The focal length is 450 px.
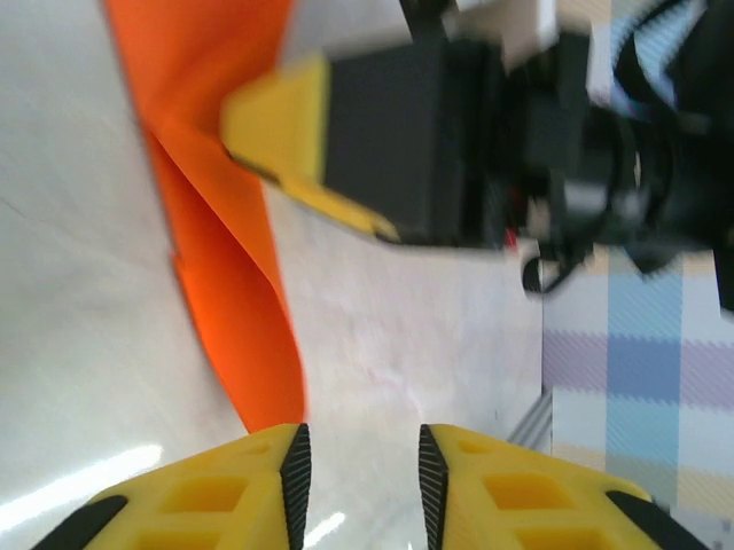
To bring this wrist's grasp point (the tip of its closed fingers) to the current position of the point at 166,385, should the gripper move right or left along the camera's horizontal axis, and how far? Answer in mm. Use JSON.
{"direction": "left", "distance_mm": 64}

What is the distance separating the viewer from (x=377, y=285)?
0.836 feet

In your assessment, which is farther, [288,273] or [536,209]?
[288,273]

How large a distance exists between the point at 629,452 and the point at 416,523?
19.38 inches

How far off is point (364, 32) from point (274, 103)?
0.14m

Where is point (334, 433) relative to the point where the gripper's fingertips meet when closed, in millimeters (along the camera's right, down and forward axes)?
(-14, 43, 131)

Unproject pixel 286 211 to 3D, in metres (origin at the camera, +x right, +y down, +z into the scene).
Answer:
(-0.032, -0.028, 0.191)

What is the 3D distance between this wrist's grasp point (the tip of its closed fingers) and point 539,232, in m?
0.08

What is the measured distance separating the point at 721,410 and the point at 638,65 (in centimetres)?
60.7

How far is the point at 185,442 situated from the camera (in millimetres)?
152

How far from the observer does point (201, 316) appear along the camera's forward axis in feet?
0.51

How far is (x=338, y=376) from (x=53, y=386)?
0.430ft

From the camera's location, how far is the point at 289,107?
12.7 centimetres

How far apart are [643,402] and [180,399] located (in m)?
0.68

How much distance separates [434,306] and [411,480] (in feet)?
0.39

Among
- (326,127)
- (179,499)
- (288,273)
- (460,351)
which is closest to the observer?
(179,499)

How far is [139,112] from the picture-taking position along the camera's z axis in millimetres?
136

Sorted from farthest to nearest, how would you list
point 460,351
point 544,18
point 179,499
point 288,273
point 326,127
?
point 460,351 → point 288,273 → point 544,18 → point 326,127 → point 179,499

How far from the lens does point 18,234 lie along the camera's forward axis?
4.37 inches

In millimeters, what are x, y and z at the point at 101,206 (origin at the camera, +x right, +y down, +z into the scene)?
(-74, -20, 128)

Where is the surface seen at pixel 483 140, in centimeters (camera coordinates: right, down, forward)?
(3.8, -4.2, 13.7)

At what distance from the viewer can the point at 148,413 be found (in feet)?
0.46

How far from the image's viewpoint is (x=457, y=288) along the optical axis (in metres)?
0.36

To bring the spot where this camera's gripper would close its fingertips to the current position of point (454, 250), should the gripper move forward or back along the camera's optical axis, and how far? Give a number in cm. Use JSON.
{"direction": "forward", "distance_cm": 6.3}

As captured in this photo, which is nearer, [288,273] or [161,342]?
[161,342]

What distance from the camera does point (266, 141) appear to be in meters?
0.13
